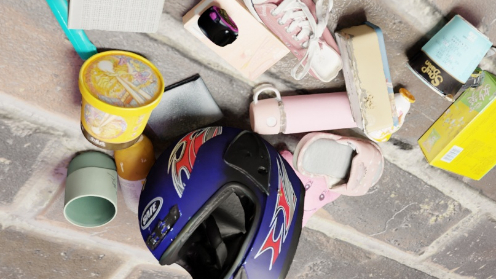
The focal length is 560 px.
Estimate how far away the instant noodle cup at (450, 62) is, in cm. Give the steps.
Endpoints: (473, 25), (425, 84)
Physical size ≈ 12.9 cm
Size in pixels = √((473 - 425)² + (84 - 25)²) = 76 px
Depth = focal length × physical size / size in pixels = 560 × 12.9 / 76 = 95.1 cm
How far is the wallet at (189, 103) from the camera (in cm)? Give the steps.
Endpoints: (146, 127), (213, 98)
Physical size ≈ 12.2 cm
Size in pixels = √((213 - 146)² + (127 - 98)²) = 73 px
Depth = focal length × physical size / size in pixels = 560 × 12.2 / 73 = 93.6 cm
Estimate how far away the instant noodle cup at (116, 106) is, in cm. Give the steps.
Endpoints: (120, 50), (120, 149)
Physical size ≈ 15.0 cm
Size in pixels = 149 - 50 = 99 px
Depth = focal length × physical size / size in pixels = 560 × 15.0 / 99 = 84.8 cm
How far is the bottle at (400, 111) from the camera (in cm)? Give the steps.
Endpoints: (410, 92), (376, 142)
Physical size ≈ 11.1 cm
Size in pixels = √((410 - 376)² + (142 - 92)²) = 60 px
Depth = focal length × physical size / size in pixels = 560 × 11.1 / 60 = 103.6 cm
